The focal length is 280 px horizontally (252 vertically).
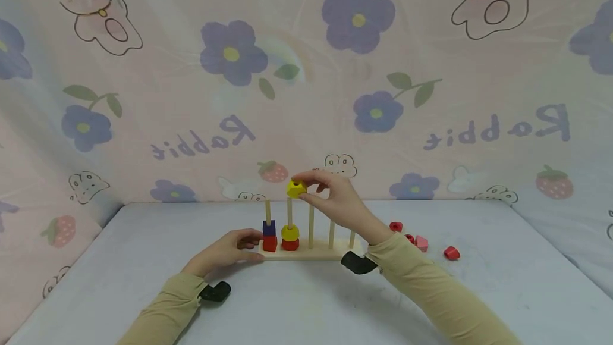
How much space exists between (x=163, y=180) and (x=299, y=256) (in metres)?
0.40

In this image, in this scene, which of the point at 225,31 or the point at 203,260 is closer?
the point at 225,31

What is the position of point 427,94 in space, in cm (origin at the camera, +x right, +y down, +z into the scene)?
(23.7, -17.1, 56.2)

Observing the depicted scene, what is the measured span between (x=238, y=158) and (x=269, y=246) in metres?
0.22

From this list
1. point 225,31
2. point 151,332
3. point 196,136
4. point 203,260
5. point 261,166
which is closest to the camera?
point 151,332

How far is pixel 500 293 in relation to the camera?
0.52 metres

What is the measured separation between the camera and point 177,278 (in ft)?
1.45

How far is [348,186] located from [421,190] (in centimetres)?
37.7

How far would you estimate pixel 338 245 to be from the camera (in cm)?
59.0

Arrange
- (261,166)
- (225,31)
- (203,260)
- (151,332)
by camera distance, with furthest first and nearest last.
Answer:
(261,166)
(203,260)
(225,31)
(151,332)

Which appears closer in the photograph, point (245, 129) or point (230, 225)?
point (245, 129)

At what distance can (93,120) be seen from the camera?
54.2cm

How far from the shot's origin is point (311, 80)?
0.52 meters

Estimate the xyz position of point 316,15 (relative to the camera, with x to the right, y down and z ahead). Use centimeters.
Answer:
(1.6, -28.4, 44.7)

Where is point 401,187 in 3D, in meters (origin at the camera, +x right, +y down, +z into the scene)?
(0.236, 0.040, 0.725)

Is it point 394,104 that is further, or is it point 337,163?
point 337,163

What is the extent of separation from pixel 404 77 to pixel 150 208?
0.70 meters

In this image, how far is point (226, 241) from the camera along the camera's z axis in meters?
0.53

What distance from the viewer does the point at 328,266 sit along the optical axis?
55.6cm

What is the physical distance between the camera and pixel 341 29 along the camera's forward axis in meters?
0.46

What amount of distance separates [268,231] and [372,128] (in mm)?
327

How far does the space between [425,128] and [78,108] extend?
717 millimetres

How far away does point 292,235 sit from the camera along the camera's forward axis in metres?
0.56
